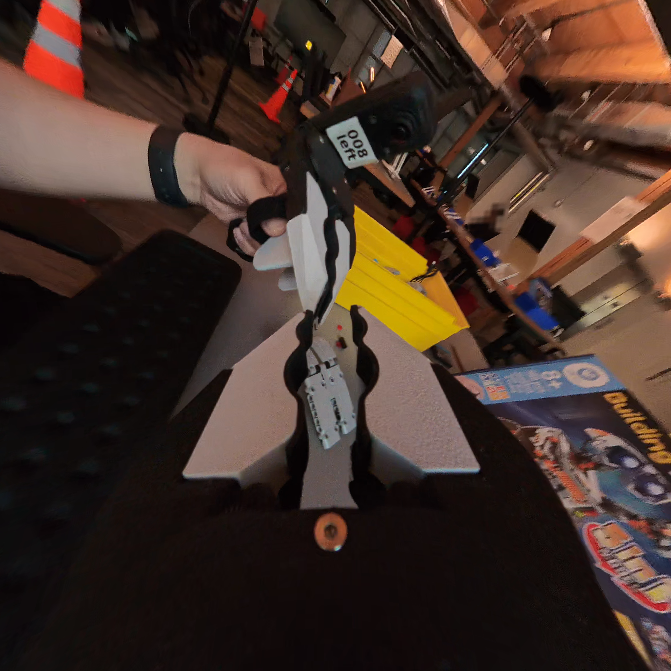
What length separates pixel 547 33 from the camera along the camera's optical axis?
169.06 inches

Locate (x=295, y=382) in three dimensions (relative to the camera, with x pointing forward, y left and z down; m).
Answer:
(0.104, 0.015, 0.017)

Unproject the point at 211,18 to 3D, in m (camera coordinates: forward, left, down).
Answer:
(2.451, 1.082, -2.759)

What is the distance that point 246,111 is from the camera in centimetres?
374.6

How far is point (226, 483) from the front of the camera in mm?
62

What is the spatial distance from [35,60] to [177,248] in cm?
131.0

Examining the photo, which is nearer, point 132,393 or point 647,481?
point 132,393

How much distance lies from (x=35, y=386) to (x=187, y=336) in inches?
3.80

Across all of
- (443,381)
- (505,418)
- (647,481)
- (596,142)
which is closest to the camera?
(443,381)

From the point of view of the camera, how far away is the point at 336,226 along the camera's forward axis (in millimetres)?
216

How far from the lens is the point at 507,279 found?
2.447 meters

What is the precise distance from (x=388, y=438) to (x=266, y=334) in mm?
278

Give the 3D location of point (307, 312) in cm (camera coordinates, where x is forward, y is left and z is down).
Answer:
(12.7, 1.3, -1.0)

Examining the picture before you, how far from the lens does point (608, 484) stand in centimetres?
28.3

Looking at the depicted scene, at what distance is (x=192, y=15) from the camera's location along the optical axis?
2.338 m

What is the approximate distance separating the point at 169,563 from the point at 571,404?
45.0 centimetres

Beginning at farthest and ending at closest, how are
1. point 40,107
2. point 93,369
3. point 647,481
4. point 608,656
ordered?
1. point 647,481
2. point 40,107
3. point 93,369
4. point 608,656

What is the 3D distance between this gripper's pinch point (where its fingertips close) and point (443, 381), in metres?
0.079

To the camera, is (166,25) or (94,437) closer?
(94,437)

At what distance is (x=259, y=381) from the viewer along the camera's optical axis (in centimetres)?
8.9

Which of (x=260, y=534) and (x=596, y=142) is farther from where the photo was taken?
(x=596, y=142)

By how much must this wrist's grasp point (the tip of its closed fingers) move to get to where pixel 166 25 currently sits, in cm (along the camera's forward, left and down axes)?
(218.4, 140.4, -255.9)

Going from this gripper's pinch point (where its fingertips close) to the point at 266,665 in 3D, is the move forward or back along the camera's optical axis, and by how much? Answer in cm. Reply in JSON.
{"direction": "back", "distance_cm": 11.6}

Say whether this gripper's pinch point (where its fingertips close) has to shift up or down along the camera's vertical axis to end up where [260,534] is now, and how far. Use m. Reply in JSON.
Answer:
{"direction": "down", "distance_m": 0.048}

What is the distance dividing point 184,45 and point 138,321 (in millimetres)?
3650

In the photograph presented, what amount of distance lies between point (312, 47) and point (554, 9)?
5308 mm

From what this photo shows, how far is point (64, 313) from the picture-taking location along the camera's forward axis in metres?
0.196
